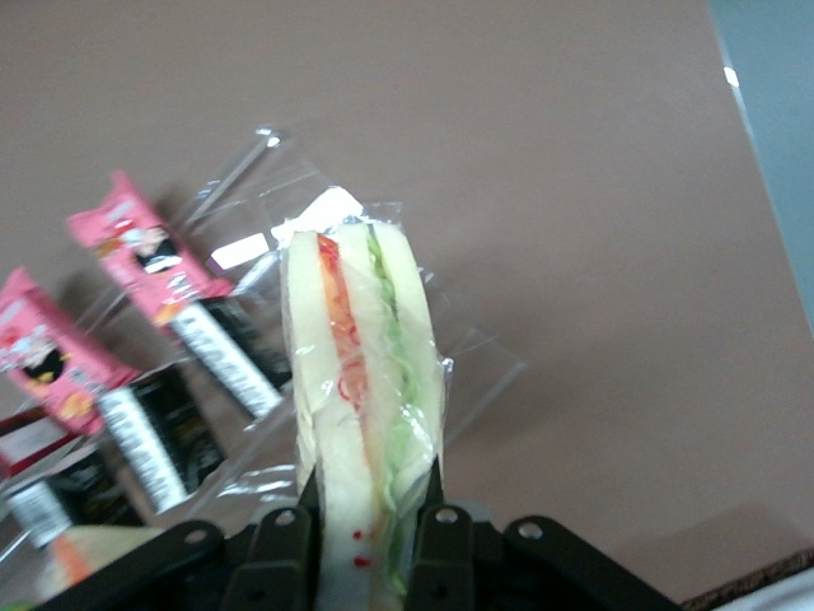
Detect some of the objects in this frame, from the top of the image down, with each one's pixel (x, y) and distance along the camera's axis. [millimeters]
1. clear plastic tray: [235, 223]; 410 mm
2. pink snack package: [157, 271]; 345 mm
3. black snack package: [218, 331]; 272 mm
4. pink snack package: [59, 365]; 344 mm
5. black snack package: [154, 420]; 276 mm
6. red snack package: [28, 437]; 340 mm
7. black snack package: [78, 490]; 285 mm

